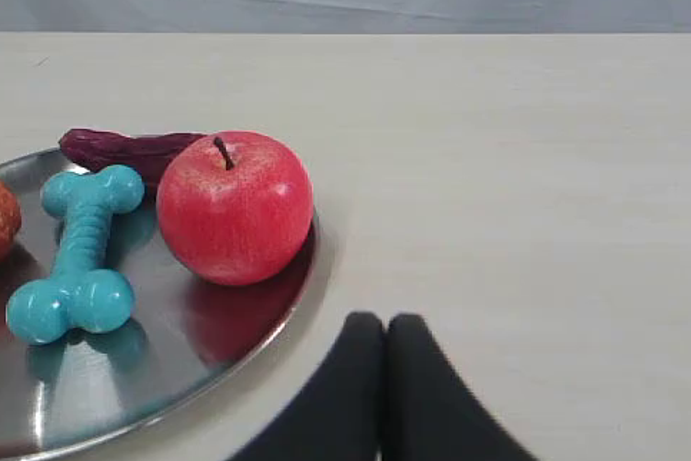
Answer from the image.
Can I get the width of the red apple? In millimetres, please. Answer in a sentence.
It's about 81 millimeters across.
How far away from the viewer does the red apple sit? In millimetres, please. Answer in a sentence.
It's 350 millimeters away.
What's the camera depth reading for the shiny steel plate? In millimetres, please. Answer in a sentence.
I'd say 331 millimeters.
The turquoise bone — depth? In millimetres, please. Tell me briefly.
Estimated at 378 millimeters.
How far is the shiny steel plate located at (99, 394) to the turquoise bone located at (77, 258)? In millimetres, please. Answer in a sentence.
They're about 81 millimeters apart.
